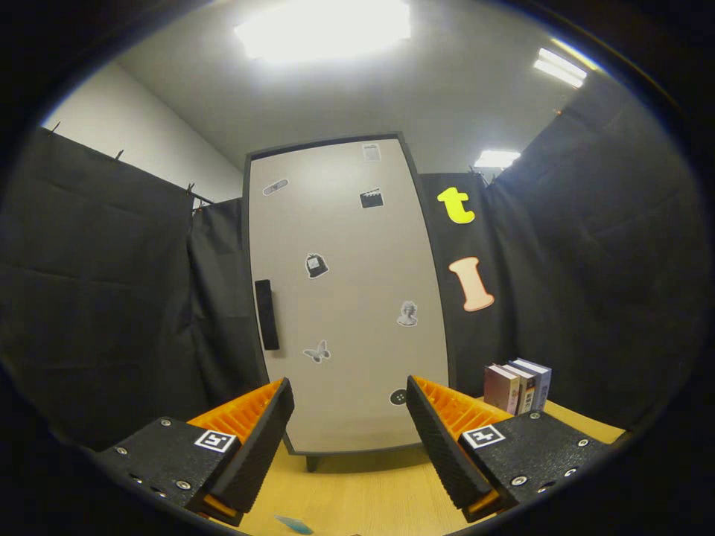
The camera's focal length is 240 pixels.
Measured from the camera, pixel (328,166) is 47.0 centimeters away.
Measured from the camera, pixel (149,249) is 79.1 centimeters away.
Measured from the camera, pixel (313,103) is 157.5 centimeters away.
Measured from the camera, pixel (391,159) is 47.1 centimeters away.
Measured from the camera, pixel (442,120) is 187.4 centimeters away.
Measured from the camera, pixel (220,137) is 170.1 centimeters away.
